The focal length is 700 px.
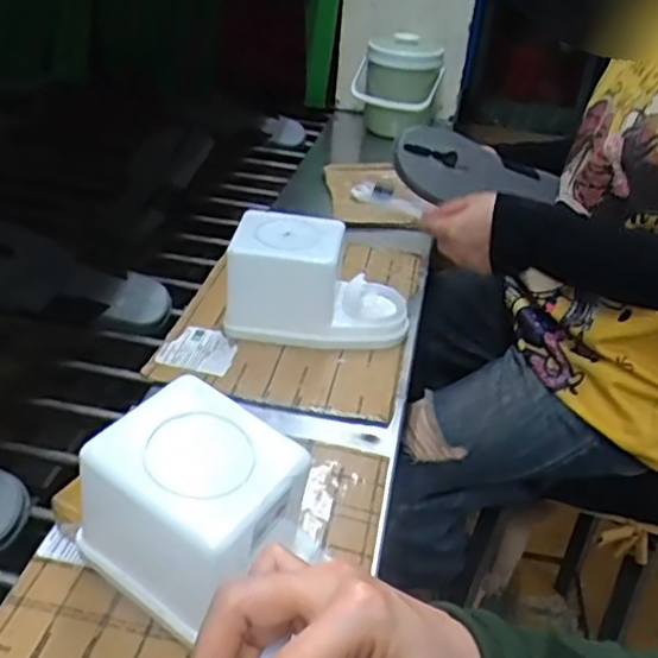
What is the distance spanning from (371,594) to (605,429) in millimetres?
634

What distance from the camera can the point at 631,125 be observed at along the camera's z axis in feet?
2.404

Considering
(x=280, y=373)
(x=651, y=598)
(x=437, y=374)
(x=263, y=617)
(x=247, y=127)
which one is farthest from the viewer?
(x=651, y=598)

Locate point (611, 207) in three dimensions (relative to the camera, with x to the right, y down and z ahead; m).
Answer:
(0.311, -0.134, 0.772)

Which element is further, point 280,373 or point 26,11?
point 26,11

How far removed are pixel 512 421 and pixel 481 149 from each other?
0.363 metres

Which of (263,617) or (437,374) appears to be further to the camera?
(437,374)

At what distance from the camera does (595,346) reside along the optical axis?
0.807 meters

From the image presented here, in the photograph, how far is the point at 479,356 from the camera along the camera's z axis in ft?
3.535

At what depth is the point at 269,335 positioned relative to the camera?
0.732 meters

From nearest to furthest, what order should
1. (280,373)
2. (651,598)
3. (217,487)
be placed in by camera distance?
(217,487) < (280,373) < (651,598)

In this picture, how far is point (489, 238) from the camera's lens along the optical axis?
0.681 m

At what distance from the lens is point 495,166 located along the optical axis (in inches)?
37.12

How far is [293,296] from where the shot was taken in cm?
70.0

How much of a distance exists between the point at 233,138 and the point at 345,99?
0.290 metres

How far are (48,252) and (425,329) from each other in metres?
0.573

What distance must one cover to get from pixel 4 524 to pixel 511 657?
0.428m

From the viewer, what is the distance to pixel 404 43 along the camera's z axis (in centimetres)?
123.3

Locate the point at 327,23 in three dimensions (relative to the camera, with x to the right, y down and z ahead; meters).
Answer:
(-0.004, -0.607, 1.388)

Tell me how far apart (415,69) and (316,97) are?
28.0 centimetres

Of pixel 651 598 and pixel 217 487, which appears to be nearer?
pixel 217 487

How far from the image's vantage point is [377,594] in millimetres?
258

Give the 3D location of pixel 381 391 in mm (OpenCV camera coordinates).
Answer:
(52, 61, 684)
